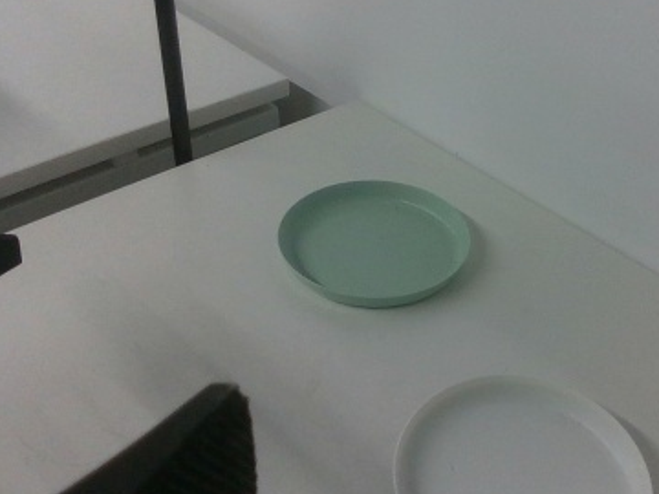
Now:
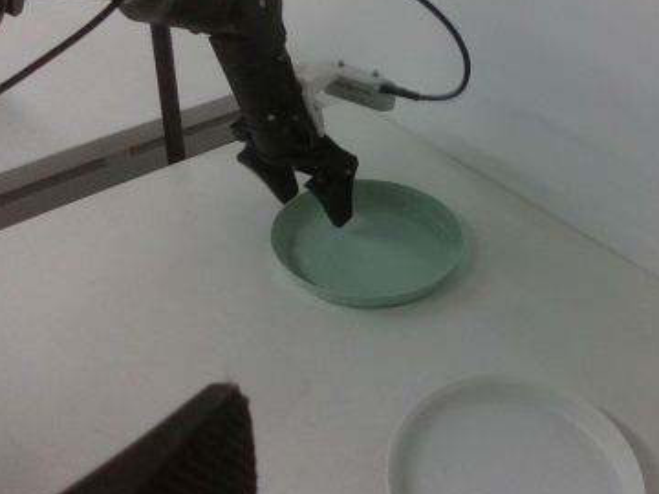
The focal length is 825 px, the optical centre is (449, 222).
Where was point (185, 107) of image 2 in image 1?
[193, 108]
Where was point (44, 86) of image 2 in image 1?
[53, 88]
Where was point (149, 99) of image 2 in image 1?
[157, 101]
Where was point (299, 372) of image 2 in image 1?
[306, 372]
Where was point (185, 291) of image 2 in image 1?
[193, 292]
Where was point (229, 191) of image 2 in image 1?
[236, 191]
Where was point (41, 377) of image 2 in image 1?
[50, 377]
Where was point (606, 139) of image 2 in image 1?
[612, 140]
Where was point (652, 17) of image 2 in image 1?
[658, 18]
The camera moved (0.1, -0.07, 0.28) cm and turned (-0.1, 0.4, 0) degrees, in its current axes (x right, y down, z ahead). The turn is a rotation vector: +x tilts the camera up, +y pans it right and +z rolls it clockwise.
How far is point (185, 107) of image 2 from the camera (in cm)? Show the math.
Same point in image 1: (193, 108)
Lens distortion: small
Without the rotation = (193, 108) rotated by (0.1, -0.4, 0) degrees = (187, 106)
Shift in x = 187 - 185 = 2 px, too small to triangulate
Depth ≈ 99.9 cm
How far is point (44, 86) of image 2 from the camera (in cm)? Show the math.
Same point in image 1: (53, 88)
Lens distortion: small
Without the rotation = (53, 88) rotated by (0.1, -0.4, 0) degrees = (46, 86)
Shift in x = 46 - 44 = 2 px, too small to triangulate
Depth ≈ 101.4 cm
